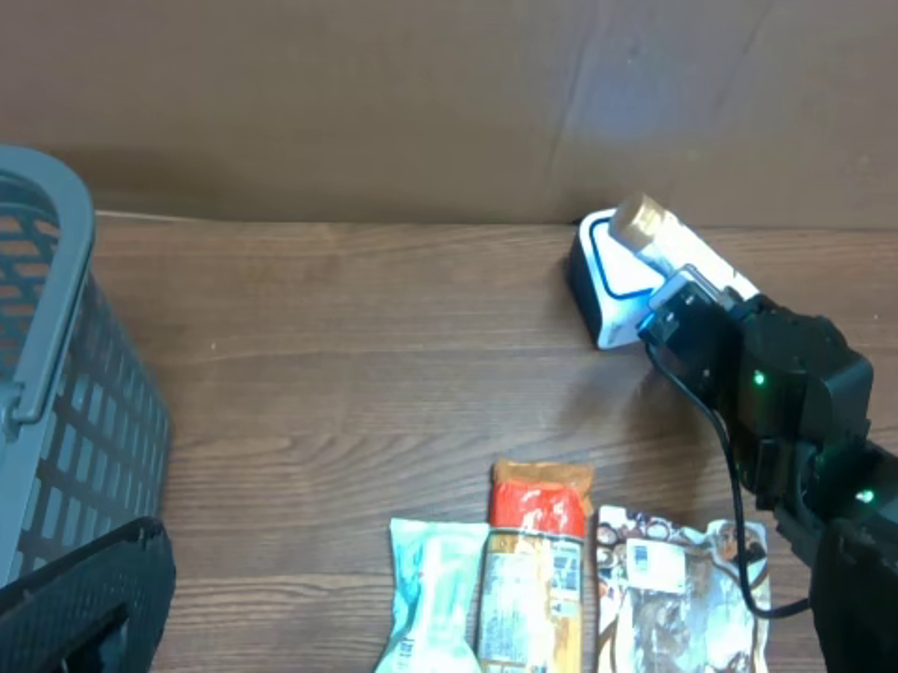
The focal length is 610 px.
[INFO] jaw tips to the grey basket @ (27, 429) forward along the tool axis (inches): 7.0
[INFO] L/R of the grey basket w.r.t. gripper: left
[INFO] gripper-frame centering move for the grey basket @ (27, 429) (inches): left by 9.0; down by 3.9
